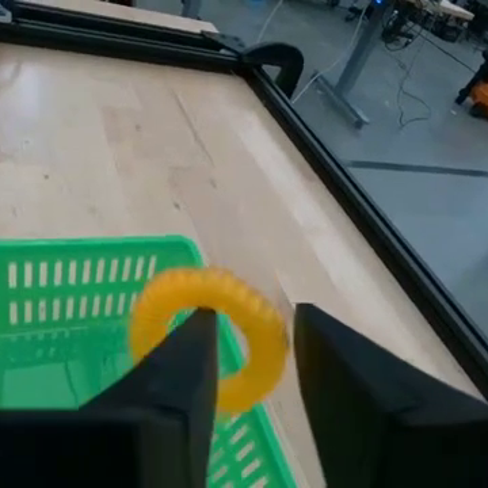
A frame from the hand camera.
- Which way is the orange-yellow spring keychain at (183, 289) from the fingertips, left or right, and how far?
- 1.7 cm left or so.
